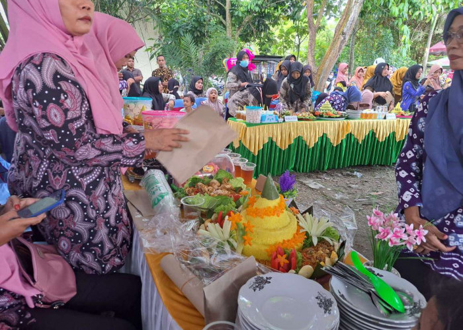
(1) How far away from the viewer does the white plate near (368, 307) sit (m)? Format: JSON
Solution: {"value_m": 0.781}
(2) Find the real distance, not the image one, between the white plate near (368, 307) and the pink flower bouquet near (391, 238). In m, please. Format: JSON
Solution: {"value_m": 0.181}
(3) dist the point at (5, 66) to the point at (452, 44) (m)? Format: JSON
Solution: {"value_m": 1.287}
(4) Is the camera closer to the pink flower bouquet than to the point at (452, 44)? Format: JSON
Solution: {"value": true}
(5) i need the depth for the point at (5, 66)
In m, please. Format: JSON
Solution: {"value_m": 1.029}
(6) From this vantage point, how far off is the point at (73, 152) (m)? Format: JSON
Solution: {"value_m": 1.040}
